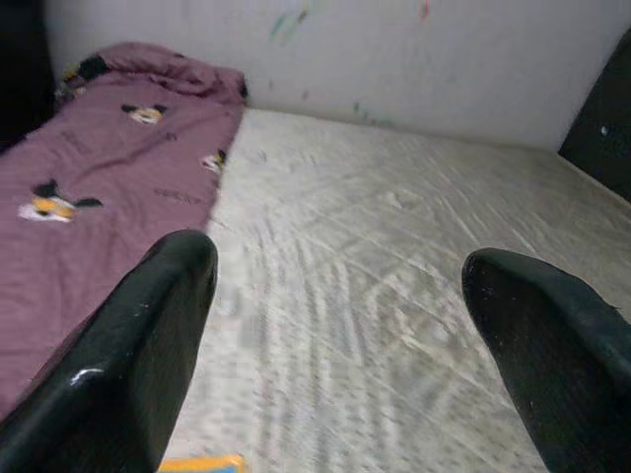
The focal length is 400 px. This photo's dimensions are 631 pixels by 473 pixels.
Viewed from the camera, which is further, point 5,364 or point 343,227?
point 343,227

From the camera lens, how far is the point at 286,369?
0.528 meters

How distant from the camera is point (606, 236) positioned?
106.0 cm

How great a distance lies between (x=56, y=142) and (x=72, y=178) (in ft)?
0.510

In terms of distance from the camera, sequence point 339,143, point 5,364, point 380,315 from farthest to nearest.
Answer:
1. point 339,143
2. point 380,315
3. point 5,364

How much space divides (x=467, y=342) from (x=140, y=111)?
3.182 feet

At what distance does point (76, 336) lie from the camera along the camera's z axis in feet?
0.203

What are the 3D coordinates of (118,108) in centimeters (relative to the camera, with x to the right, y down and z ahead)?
(-53.0, -33.4, 105.7)

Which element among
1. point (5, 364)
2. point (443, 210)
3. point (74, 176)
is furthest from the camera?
point (443, 210)

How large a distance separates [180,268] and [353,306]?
58.5cm

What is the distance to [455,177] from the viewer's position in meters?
1.188

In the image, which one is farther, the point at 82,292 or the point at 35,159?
the point at 35,159

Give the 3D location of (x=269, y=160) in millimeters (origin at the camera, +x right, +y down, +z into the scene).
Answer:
(-127, -194, 1039)

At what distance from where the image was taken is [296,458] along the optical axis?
17.14 inches

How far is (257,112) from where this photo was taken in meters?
1.317

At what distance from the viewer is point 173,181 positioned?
82.2 cm

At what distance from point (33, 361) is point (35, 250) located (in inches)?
8.57

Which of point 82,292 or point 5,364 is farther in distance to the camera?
point 82,292

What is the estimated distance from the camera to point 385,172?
1115mm

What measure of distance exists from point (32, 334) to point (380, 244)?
583 millimetres

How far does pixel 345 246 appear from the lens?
782 mm

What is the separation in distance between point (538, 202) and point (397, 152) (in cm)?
43.7

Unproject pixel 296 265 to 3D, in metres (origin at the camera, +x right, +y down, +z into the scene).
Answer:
(-0.040, 0.054, 0.709)
